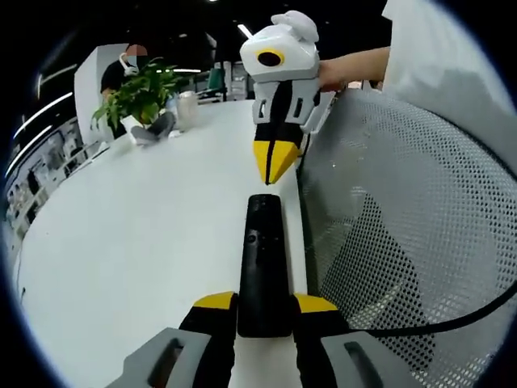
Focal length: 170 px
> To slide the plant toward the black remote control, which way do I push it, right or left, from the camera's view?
right
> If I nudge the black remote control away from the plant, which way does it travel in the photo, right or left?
right
